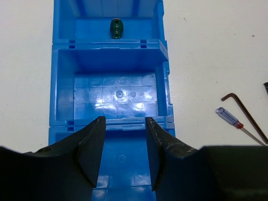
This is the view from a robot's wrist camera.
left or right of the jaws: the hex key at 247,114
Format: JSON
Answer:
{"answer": "right"}
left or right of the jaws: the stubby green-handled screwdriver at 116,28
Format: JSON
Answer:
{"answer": "left"}
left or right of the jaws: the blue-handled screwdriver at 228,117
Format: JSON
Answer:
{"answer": "right"}
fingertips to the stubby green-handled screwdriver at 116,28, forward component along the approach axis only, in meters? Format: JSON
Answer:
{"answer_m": 0.314}
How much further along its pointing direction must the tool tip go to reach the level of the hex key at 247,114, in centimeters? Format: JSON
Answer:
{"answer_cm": 16.4}
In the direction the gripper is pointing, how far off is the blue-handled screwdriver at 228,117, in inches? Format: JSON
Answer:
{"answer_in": 5.9}
